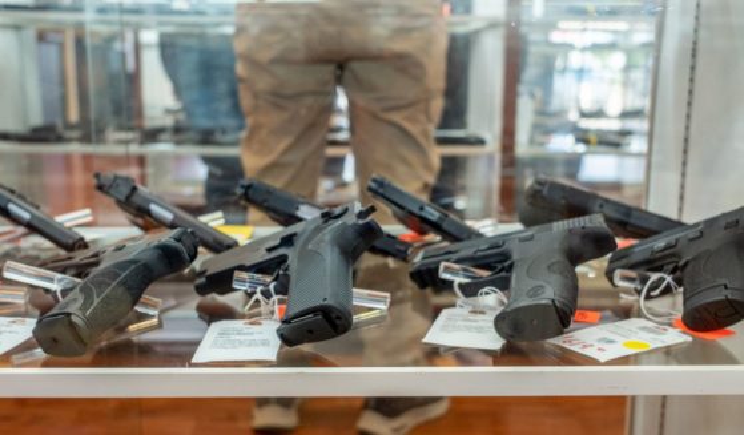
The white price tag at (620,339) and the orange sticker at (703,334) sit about 6 cm from each other.
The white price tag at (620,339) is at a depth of 74 cm.
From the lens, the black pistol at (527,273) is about 74 cm away.
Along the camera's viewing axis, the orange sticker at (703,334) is 75 cm out.
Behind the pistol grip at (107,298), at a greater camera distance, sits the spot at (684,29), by 26 cm.
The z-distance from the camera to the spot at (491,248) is 79 cm.
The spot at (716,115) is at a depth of 91 cm.
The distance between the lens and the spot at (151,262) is 75 cm.
